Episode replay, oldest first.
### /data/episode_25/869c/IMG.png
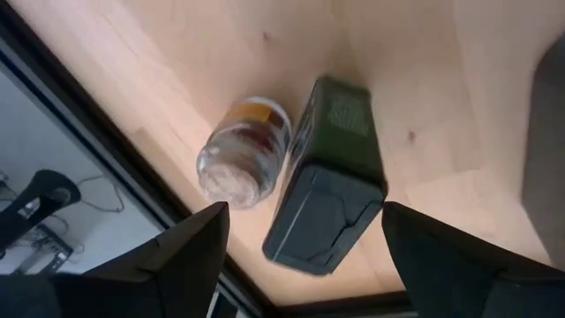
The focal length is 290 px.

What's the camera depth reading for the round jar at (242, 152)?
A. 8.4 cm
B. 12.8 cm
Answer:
B.
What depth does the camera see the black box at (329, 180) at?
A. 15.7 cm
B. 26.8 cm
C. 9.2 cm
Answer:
C.
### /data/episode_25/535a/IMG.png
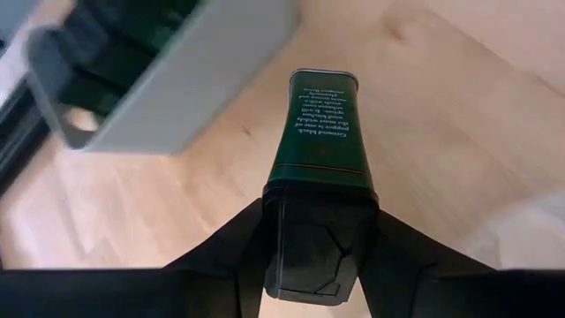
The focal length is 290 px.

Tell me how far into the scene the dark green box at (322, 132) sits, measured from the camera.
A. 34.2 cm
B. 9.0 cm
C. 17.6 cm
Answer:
B.
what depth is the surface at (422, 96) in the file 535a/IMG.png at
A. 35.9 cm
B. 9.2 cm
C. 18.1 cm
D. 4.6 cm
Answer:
C.
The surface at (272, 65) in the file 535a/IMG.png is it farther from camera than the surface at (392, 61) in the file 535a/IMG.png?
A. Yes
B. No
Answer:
A.
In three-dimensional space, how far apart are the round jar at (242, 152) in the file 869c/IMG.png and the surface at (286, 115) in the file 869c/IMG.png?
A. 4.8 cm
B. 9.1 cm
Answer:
A.
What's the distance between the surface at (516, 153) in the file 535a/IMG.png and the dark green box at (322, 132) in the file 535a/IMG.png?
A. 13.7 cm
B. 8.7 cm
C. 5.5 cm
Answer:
A.
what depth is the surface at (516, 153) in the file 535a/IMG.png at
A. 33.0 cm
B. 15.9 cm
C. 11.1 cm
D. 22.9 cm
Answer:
B.
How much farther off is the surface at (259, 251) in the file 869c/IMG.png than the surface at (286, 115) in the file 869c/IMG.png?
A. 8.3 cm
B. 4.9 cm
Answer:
A.
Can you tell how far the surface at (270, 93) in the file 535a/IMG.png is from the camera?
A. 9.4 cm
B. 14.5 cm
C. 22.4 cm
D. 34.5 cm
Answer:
C.
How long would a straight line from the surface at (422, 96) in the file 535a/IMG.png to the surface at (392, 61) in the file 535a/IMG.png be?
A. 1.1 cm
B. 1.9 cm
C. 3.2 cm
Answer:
C.
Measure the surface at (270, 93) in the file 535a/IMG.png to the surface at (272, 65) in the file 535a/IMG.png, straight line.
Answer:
2.3 cm
